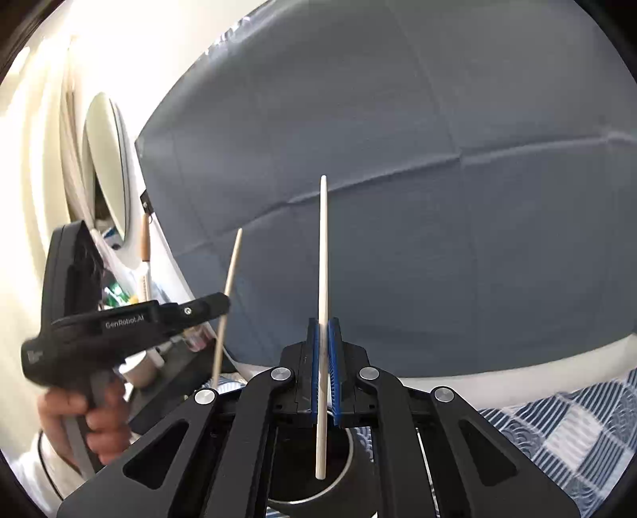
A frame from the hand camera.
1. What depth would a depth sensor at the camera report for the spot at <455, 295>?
25.8cm
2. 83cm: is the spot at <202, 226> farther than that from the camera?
no
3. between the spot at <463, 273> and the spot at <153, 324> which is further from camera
the spot at <463, 273>
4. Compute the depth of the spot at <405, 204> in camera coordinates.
24.1cm
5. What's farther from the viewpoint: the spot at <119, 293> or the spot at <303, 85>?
the spot at <119, 293>
